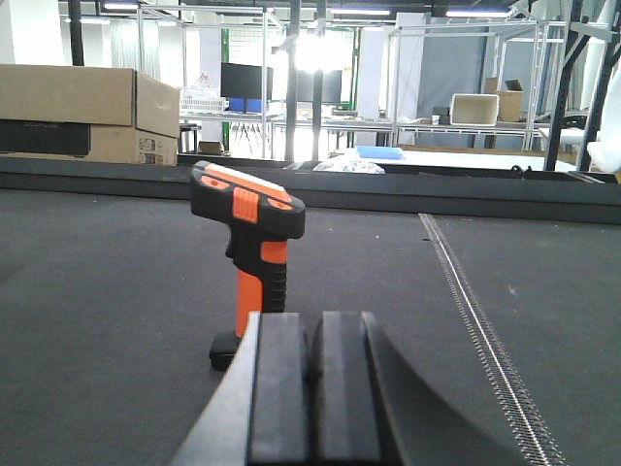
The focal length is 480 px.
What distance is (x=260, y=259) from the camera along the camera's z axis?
0.413 m

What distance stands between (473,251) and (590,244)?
23.1 centimetres

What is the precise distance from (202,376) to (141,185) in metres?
0.771

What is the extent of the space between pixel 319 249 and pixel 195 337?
0.329m

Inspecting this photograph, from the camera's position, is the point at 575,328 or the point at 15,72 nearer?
the point at 575,328

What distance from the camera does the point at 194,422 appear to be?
1.209 feet

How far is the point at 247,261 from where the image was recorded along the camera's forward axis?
41.4 centimetres

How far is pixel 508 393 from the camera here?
0.418 meters

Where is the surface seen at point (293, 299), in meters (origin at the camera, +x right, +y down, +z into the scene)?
(-0.020, 0.102, 0.597)

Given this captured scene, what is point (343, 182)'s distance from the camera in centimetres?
105.1

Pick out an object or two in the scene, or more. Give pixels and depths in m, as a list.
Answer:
- scanner gun (249, 248): 0.410 m

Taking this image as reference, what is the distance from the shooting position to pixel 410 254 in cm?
77.3

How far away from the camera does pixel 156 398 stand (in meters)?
0.396

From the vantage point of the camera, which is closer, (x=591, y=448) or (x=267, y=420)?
(x=267, y=420)

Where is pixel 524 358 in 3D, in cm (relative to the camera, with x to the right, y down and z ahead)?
(21.0, 13.8, 47.4)

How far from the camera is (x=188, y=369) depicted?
439 millimetres

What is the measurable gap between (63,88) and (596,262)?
1125 millimetres

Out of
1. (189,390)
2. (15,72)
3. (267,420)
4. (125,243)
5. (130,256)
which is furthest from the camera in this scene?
(15,72)
